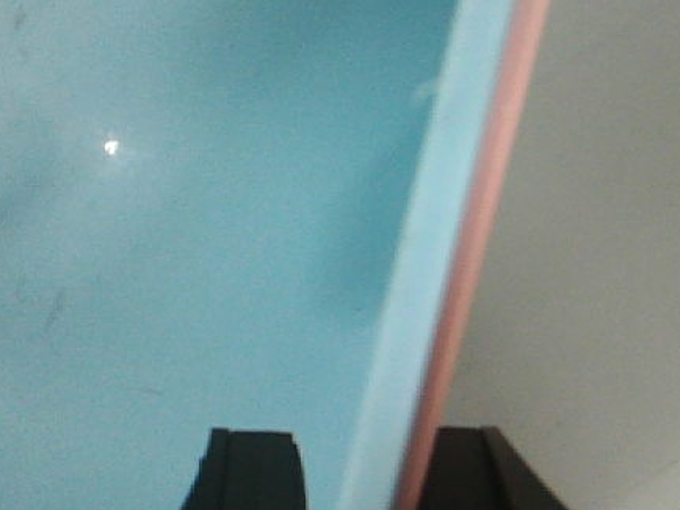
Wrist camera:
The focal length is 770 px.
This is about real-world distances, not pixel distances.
measured distance the point at [130, 250] to the point at [77, 347]: 0.03 m.
distance from camera to the point at [77, 347]: 0.22 m.
the point at [154, 240] distance to camera: 0.21 m.
the point at [130, 250] camera depth: 0.21 m.
